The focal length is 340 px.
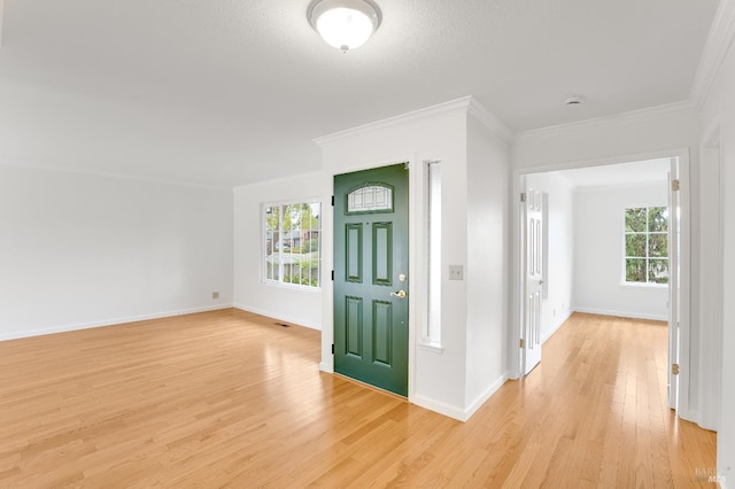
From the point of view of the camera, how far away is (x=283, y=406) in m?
2.94

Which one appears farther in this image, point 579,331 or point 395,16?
point 579,331

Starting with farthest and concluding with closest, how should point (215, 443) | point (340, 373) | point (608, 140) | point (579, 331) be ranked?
point (579, 331)
point (340, 373)
point (608, 140)
point (215, 443)

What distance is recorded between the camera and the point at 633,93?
254cm

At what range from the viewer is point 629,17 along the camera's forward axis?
1686mm

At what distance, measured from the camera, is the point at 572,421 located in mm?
2717

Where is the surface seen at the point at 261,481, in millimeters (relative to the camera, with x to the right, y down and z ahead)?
(-624, 1392, 2021)

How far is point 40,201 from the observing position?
5027mm

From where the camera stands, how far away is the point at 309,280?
585cm

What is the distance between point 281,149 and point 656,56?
3478 millimetres

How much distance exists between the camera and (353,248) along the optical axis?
350 centimetres

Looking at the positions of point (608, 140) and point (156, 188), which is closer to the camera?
point (608, 140)

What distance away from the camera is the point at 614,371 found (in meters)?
3.78

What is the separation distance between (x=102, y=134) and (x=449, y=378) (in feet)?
13.7

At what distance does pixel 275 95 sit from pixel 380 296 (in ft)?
6.36

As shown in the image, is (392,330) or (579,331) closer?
(392,330)

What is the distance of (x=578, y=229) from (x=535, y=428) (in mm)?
5633

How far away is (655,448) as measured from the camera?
7.78 ft

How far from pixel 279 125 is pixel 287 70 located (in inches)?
44.2

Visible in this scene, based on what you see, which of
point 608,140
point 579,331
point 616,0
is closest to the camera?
point 616,0

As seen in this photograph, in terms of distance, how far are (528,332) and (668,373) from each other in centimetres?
116

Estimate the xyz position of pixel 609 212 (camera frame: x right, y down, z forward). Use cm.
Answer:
(473, -62, 674)

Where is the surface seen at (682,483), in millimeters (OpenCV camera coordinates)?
(1849, 1404, 2020)
